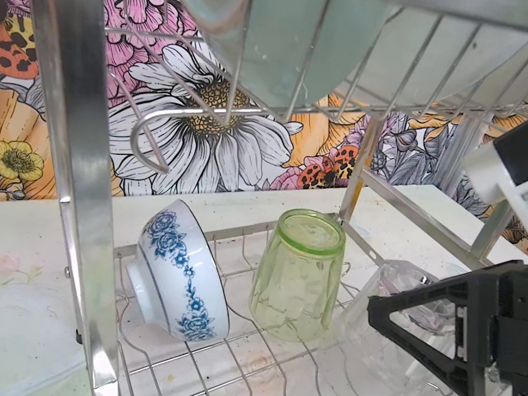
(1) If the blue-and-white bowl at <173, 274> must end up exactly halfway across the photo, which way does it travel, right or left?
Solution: right
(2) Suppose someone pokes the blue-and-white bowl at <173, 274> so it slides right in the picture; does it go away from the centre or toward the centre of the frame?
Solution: toward the centre
